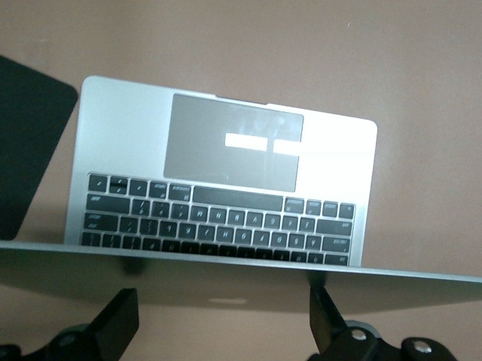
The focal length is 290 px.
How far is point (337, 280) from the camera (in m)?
0.17
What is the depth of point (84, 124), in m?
0.28
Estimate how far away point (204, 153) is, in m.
0.29
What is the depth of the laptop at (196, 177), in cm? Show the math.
Real span ≈ 30.2 cm
Endpoints: (74, 159), (368, 204)
Span in the image = √((368 − 74)² + (204 − 159)²) = 297 px
Depth = focal length × real span / span in the image = 290 × 30.2 / 297 = 29.5 cm
